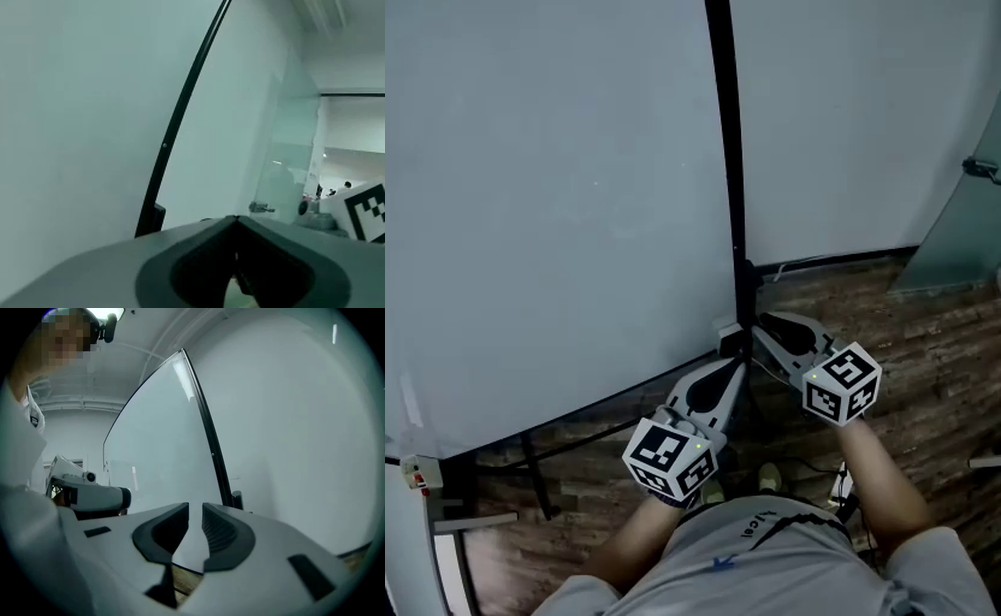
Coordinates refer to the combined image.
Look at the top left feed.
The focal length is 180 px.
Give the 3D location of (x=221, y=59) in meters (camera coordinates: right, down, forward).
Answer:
(0.175, -0.635, 1.074)

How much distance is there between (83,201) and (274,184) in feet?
3.877

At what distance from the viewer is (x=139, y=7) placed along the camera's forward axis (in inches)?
28.07

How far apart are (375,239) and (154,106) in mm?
921

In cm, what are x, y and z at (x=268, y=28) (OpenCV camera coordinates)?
(69.6, -121.5, 132.6)

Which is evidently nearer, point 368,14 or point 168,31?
point 168,31

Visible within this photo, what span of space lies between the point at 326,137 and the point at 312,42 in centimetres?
166.6

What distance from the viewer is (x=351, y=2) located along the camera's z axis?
1.114 m

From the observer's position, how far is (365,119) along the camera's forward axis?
2019 millimetres

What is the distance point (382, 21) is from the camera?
3.430ft

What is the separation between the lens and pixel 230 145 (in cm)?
124.8

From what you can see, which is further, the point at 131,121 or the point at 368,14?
the point at 368,14

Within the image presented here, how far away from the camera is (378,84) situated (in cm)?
119.5

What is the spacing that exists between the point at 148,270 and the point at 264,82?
1.609 metres

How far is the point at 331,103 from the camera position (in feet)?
8.026

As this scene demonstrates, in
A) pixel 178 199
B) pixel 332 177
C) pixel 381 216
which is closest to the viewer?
pixel 381 216

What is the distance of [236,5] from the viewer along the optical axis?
1.054 m

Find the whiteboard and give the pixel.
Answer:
(34, 63)
